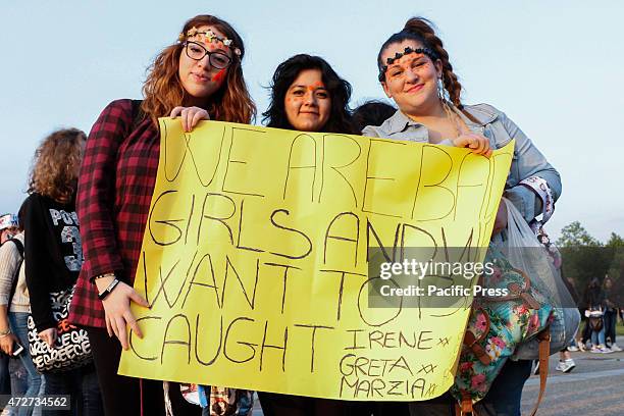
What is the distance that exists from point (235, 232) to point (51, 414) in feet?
7.35

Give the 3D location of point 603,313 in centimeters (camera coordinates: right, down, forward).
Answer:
(639, 232, 1681)

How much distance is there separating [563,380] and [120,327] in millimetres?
8544

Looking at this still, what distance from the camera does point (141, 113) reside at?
299 cm

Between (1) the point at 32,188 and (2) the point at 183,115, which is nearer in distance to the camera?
(2) the point at 183,115

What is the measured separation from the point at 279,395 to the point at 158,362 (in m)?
0.56

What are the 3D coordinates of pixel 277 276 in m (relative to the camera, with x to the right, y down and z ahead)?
(-0.13, 0.25, 2.84)

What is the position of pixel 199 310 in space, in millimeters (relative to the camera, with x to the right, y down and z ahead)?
(-411, 374, 2797)

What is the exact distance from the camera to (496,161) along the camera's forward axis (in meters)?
2.81

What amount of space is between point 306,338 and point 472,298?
2.01 ft

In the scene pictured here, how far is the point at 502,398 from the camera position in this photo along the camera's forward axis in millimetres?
2797

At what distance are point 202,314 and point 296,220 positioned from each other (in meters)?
0.49

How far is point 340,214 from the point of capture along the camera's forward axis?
9.45ft

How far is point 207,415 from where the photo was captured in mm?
3137

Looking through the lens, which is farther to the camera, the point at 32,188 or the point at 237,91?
the point at 32,188

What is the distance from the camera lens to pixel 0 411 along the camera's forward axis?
660 cm

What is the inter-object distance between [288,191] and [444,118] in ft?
2.31

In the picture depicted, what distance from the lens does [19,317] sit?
5.28 metres

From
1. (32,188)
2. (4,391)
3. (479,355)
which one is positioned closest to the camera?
(479,355)

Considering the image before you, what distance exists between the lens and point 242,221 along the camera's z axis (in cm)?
287

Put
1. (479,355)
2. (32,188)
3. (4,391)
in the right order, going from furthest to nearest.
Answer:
(4,391)
(32,188)
(479,355)

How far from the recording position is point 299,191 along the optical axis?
292 centimetres
